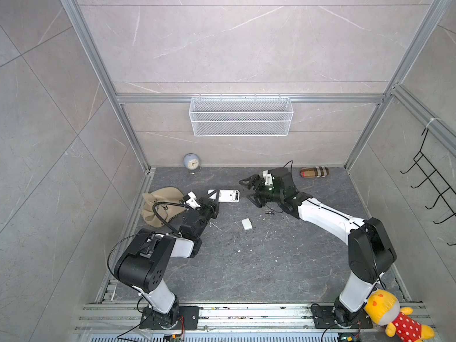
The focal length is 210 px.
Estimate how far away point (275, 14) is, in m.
0.715
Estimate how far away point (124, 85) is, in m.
0.903
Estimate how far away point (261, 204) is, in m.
0.811
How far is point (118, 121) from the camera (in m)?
0.989
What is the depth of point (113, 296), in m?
0.803
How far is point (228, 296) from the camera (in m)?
0.797
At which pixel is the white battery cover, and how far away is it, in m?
(247, 223), 0.990 m
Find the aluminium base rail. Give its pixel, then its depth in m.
(273, 326), 0.741 m
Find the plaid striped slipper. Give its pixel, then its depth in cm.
(318, 172), 116.2 cm
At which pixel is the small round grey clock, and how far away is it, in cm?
(191, 161), 115.9 cm
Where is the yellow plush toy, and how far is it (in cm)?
(383, 306), 70.9 cm
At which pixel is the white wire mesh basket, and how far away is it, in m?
(208, 120), 0.953 m
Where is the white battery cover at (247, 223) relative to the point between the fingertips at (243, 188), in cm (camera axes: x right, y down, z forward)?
2.2, 16.8, 12.8
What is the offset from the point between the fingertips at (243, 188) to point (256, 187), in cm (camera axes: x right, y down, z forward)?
4.8, -0.6, -10.0
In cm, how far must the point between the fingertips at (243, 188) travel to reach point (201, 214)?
19.8
